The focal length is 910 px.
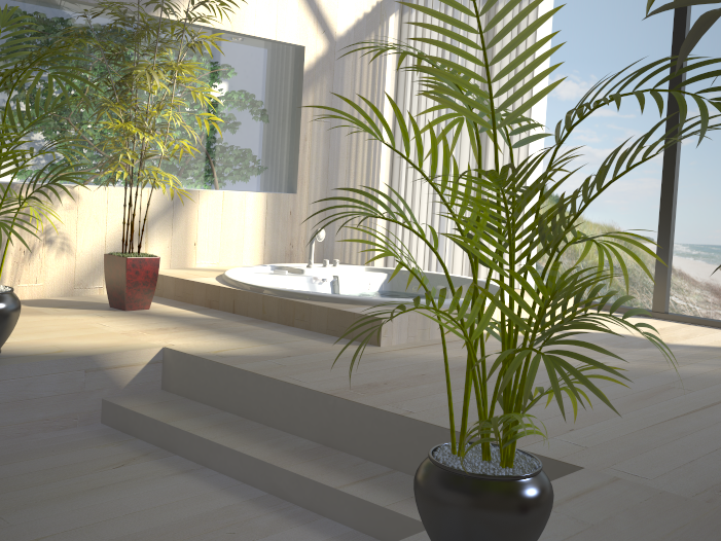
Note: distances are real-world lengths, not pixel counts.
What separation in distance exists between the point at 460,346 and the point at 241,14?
2614mm

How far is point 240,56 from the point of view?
18.2 feet

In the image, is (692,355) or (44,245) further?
(44,245)

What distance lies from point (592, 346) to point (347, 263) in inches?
187

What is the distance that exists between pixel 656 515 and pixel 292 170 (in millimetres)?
4223

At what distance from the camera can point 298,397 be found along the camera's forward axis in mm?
3114

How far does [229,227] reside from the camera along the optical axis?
5588 millimetres

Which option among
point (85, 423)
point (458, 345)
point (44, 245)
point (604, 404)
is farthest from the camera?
point (44, 245)

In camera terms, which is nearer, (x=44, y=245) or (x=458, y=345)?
(x=458, y=345)

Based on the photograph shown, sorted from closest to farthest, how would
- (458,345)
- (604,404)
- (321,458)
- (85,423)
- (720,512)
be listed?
1. (720,512)
2. (321,458)
3. (604,404)
4. (85,423)
5. (458,345)

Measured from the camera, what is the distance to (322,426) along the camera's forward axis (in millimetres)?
3044

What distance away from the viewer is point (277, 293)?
440 centimetres

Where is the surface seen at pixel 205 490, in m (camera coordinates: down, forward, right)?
(0.67, 2.82, -0.48)

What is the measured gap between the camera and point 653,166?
585 inches

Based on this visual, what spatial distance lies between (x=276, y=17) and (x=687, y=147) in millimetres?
10735

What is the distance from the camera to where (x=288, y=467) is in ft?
9.17

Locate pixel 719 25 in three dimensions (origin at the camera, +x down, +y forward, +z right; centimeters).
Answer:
(-389, 1443, 568)

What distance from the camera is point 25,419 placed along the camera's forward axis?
3.21 metres

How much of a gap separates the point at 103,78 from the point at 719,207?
12.1 meters

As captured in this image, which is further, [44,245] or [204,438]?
[44,245]

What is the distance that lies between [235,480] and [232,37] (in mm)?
3338

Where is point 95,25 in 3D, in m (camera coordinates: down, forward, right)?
(-1.32, 4.78, -1.43)

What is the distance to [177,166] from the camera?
5295 mm
